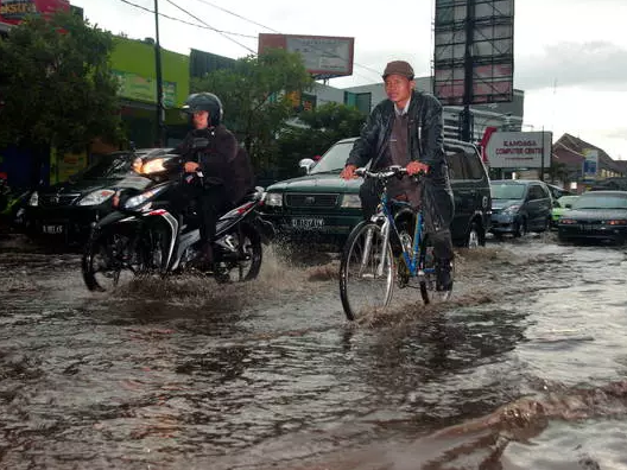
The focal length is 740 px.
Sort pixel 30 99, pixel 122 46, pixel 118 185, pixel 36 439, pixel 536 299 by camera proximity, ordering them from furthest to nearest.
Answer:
1. pixel 122 46
2. pixel 30 99
3. pixel 118 185
4. pixel 536 299
5. pixel 36 439

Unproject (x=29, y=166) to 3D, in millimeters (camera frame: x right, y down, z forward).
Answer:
(-8269, -1985, 21524)

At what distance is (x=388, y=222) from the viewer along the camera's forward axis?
5.50 meters

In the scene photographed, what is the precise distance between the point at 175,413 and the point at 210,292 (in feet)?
11.7

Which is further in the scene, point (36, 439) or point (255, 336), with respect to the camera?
point (255, 336)

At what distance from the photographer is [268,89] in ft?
92.6

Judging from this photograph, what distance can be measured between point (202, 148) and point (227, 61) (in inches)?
1091

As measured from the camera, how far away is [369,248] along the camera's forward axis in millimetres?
5376

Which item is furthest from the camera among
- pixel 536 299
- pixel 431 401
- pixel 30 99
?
pixel 30 99

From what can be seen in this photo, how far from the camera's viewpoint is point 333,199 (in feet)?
31.1

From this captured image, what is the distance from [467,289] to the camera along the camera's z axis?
7516mm

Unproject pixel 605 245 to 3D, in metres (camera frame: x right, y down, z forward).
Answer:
(6.93, 0.24, 17.63)

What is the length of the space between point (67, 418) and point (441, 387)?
66.2 inches

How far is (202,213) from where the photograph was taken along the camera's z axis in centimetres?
664

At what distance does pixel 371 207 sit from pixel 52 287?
323cm

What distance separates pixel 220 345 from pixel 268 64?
83.2ft

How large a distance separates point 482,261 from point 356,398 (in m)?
7.88

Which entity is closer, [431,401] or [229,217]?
[431,401]

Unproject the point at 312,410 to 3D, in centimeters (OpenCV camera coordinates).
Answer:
(0, 73, 309)

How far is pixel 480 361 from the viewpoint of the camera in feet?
13.4

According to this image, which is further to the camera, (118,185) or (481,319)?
(118,185)

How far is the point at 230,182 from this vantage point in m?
6.87

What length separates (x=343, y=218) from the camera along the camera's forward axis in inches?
368
